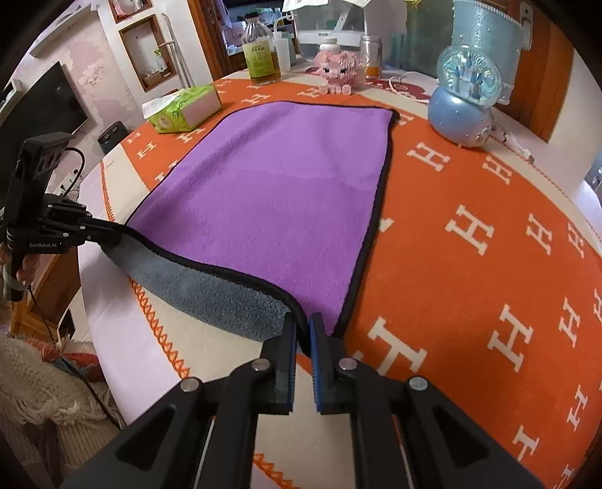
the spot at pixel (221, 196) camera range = 0.227 metres
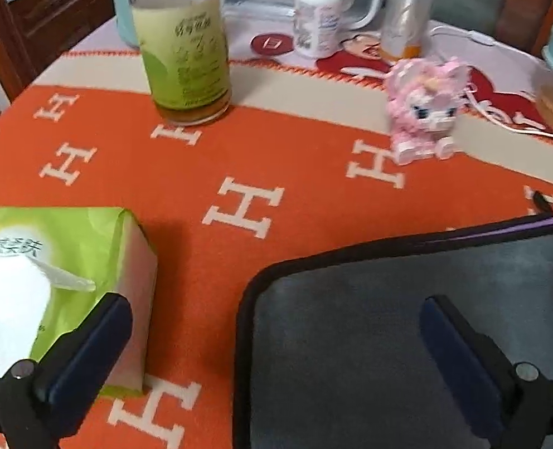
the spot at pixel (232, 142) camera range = 0.281 metres
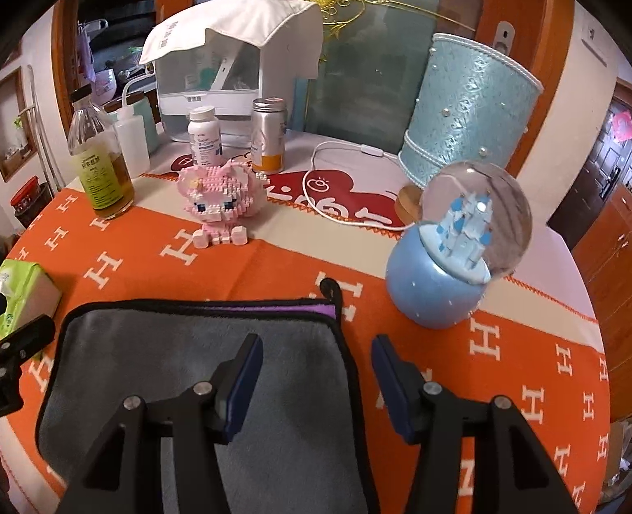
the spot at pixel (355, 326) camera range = 0.217 metres
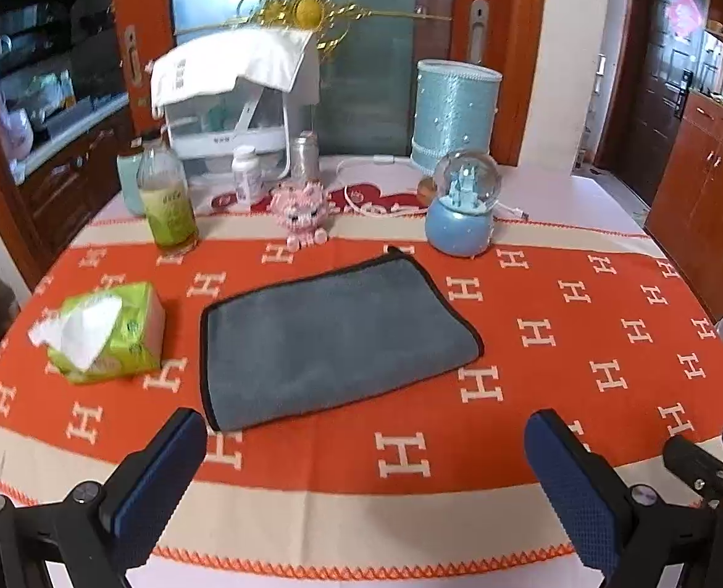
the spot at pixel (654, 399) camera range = 0.352 metres
